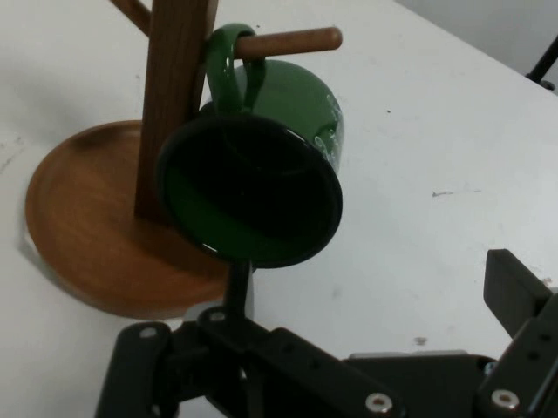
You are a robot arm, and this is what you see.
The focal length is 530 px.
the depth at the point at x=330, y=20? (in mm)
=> 556 mm
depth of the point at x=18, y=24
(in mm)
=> 414 mm
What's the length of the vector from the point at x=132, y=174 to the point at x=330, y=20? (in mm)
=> 318 mm
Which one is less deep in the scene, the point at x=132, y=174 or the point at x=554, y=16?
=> The point at x=132, y=174
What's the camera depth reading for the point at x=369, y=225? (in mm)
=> 385 mm
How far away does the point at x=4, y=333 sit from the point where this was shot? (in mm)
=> 269 mm
